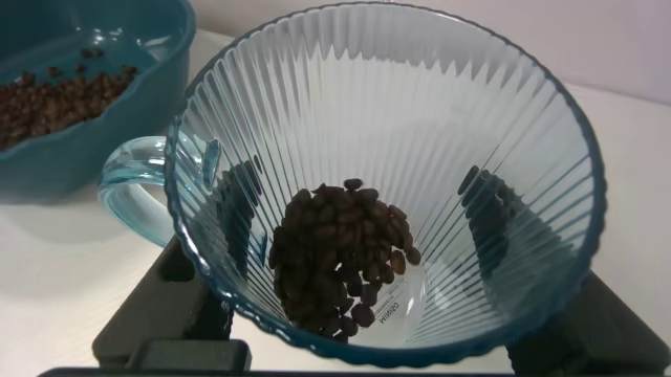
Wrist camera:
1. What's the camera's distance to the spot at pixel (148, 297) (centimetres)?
7.4 cm.
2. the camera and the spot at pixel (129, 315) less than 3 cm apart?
No.
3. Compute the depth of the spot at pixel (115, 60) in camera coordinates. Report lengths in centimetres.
Depth: 31.3 cm.
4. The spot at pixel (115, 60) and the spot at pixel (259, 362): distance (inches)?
It's about 11.6 in.
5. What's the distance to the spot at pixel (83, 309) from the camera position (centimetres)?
Close to 21.1 cm.
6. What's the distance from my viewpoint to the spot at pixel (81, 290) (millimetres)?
It's 216 mm away.
